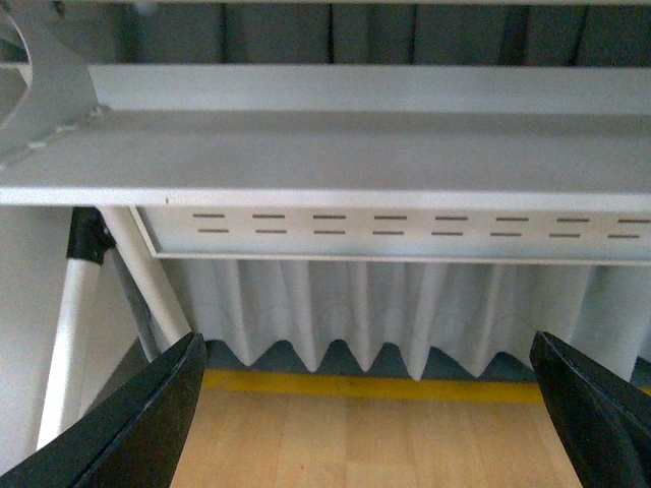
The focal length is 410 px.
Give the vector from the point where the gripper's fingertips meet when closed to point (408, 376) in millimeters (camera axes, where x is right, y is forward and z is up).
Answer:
(154, 691, -227)

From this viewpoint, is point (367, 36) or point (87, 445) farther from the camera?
point (367, 36)

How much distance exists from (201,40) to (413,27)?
275 mm

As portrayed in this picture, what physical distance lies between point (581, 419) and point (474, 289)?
28.76 inches

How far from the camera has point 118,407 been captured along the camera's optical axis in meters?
0.07

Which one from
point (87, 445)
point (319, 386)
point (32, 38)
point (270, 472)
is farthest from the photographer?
point (319, 386)

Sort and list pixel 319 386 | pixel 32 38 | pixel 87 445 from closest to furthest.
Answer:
1. pixel 87 445
2. pixel 32 38
3. pixel 319 386

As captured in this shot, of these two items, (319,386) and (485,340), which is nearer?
(485,340)

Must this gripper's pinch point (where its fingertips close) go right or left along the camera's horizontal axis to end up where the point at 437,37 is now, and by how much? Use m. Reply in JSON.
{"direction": "right", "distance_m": 0.138}

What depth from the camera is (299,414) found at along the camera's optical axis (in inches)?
29.25

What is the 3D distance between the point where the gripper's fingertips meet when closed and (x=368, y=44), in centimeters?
50.6

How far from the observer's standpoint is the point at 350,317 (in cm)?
75.1

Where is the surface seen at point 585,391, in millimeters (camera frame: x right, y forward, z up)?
(51, 79, -28)

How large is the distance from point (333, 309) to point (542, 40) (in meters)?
0.53

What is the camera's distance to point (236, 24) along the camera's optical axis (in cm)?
50.9

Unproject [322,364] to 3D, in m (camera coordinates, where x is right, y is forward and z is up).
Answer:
(-0.004, 0.811, -0.229)

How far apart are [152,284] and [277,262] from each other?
0.22m

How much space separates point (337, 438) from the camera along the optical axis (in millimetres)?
711

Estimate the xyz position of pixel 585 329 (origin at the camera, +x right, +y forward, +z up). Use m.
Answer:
(0.441, 0.681, -0.136)

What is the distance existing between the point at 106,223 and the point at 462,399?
2.206ft

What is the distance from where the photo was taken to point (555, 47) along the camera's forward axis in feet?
1.71

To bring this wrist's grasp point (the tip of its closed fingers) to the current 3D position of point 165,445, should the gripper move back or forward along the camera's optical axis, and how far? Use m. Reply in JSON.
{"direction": "back", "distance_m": 0.021}

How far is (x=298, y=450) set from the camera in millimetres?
693

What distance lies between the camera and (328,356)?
0.81 meters

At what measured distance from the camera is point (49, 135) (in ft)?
1.47

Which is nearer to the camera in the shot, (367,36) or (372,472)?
(367,36)
